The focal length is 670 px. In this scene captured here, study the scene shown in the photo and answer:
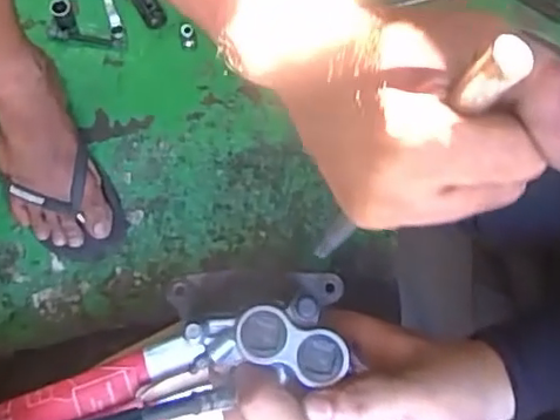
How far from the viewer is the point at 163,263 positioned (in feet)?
2.657

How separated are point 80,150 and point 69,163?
2.0 centimetres

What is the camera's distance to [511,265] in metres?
0.544

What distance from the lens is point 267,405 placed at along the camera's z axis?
381mm

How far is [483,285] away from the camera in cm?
57.3

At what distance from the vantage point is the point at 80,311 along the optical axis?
81.0 cm

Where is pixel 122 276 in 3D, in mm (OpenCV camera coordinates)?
(-189, 77, 811)

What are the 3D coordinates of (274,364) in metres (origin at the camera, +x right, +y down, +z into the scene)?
(-0.004, 0.086, 0.395)

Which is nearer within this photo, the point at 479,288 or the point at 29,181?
the point at 479,288

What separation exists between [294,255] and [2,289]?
13.64 inches

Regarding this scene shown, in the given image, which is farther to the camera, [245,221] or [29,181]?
[245,221]

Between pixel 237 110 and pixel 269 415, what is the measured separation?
1.603ft

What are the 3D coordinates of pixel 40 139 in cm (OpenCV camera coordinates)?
(-26.3, -7.8, 72.2)

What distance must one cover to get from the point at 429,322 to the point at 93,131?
437mm

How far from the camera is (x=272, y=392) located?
384 mm

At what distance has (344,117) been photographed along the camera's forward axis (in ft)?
0.802

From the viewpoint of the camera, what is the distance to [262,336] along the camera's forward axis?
0.399m

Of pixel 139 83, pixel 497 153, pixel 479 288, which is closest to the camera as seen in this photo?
pixel 497 153

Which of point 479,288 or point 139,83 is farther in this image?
point 139,83

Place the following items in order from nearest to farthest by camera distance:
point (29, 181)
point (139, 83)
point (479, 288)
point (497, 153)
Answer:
point (497, 153)
point (479, 288)
point (29, 181)
point (139, 83)

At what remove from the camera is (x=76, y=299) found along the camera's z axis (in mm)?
809

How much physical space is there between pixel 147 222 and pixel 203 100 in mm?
162

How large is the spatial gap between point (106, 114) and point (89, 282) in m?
0.201
